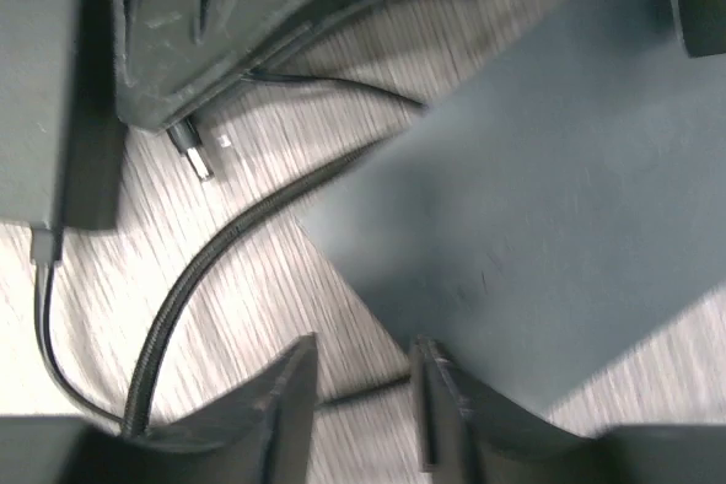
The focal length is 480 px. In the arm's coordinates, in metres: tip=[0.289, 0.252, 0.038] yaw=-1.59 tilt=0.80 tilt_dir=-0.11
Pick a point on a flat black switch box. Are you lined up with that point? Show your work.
Flat black switch box: at (558, 209)
Going straight down, the gripper lands at: (360, 337)
Gap right in the picture ≈ 0.061 m
Gap up in the picture ≈ 0.045 m
Picture right, in the arm's axes = (cos(yaw), sin(yaw)) = (cos(-1.59), sin(-1.59)) = (-0.019, -1.000)
Picture up, in the arm's axes = (-sin(yaw), cos(yaw)) = (1.000, -0.019)
Move = gap right × picture right + gap up × picture up = 0.061 × (-0.019, -1.000) + 0.045 × (1.000, -0.019) = (0.044, -0.062) m
Goal = tip + move = (0.289, 0.252) + (0.044, -0.062) = (0.333, 0.190) m
Distance to move = √(0.044² + (-0.062)²) = 0.076 m
Lined up (within 0.02 m)? 0.076 ≥ 0.02, so no
